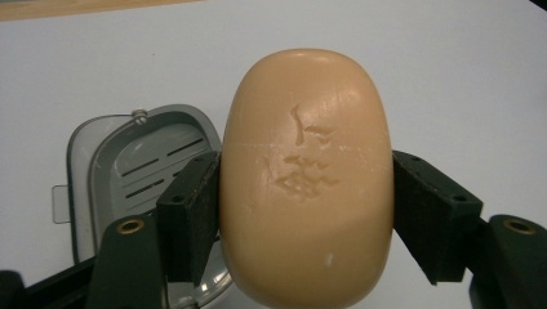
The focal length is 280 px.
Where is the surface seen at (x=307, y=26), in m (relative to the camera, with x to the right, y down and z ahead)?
(0.042, -0.160, 0.347)

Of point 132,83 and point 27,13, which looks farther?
point 27,13

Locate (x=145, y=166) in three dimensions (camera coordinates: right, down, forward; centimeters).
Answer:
(-8.4, 0.8, 18.2)

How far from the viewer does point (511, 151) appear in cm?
27.0

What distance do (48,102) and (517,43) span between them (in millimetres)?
561

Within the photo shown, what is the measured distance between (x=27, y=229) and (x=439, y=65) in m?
0.422

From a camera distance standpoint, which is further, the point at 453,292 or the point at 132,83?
the point at 132,83

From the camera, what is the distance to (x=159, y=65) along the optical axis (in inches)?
11.04

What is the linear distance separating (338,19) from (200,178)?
355mm

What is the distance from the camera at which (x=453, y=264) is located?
0.229 feet

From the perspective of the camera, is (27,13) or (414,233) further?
(27,13)

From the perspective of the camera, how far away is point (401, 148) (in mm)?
256

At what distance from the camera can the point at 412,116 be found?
28.1 centimetres

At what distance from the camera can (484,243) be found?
64 millimetres

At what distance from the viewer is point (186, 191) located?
0.072 metres

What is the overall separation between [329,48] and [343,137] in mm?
278

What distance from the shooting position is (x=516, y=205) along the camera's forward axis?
23.6cm
